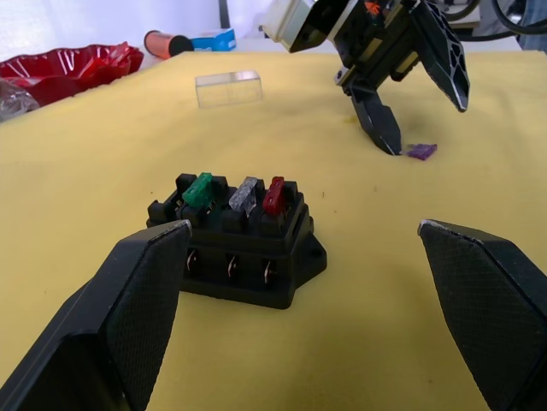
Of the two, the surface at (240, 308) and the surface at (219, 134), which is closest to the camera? surface at (240, 308)
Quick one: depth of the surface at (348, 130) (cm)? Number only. 25.5
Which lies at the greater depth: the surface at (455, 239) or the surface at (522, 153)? surface at (522, 153)
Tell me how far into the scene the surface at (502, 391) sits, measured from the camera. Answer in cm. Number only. 6.6
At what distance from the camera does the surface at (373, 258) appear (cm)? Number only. 14.4
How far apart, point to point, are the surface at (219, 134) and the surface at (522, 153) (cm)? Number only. 21.3
